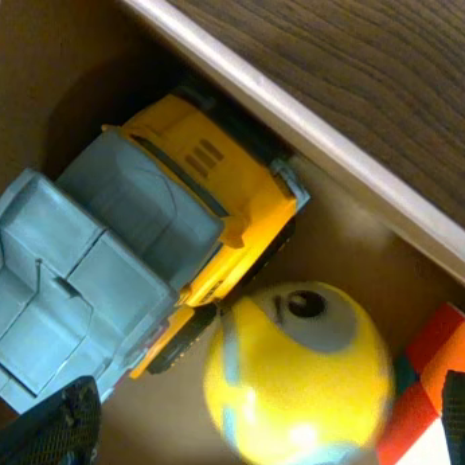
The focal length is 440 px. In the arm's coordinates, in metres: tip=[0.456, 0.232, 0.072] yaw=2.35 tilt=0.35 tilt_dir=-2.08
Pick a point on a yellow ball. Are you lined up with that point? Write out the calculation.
Yellow ball: at (297, 374)
Spot straight below the gripper: (268, 362)
Offset right in the image ≈ 0.008 m
Offset up in the image ≈ -0.003 m
Image right, in the arm's axes = (cos(yaw), sin(yaw)) = (cos(2.35), sin(2.35)) = (-0.703, 0.711)
Image up, in the arm's axes = (-sin(yaw), cos(yaw)) = (-0.711, -0.703)
Move = offset right * image right + offset up * image up = 0.008 * (-0.703, 0.711) + (-0.003) * (-0.711, -0.703) = (-0.003, 0.008) m
Goal = tip + move = (0.456, 0.232) + (-0.003, 0.008) = (0.453, 0.240) m
Length of the move = sqrt((-0.003)^2 + 0.008^2) = 0.009 m
Lined up (within 0.02 m)? 0.009 < 0.02, so yes
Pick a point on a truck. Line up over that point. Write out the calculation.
Truck: at (127, 242)
Spot straight below the gripper: (268, 362)
Offset right in the image ≈ -0.033 m
Offset up in the image ≈ 0.033 m
Image right, in the arm's axes = (cos(yaw), sin(yaw)) = (cos(2.35), sin(2.35)) = (-0.703, 0.711)
Image up, in the arm's axes = (-sin(yaw), cos(yaw)) = (-0.711, -0.703)
Move = offset right * image right + offset up * image up = -0.033 * (-0.703, 0.711) + 0.033 * (-0.711, -0.703) = (0.000, -0.047) m
Goal = tip + move = (0.456, 0.232) + (0.000, -0.047) = (0.456, 0.185) m
Length of the move = sqrt(0.000^2 + (-0.047)^2) = 0.047 m
Lined up to begin with (within 0.02 m)? 0.047 >= 0.02, so no
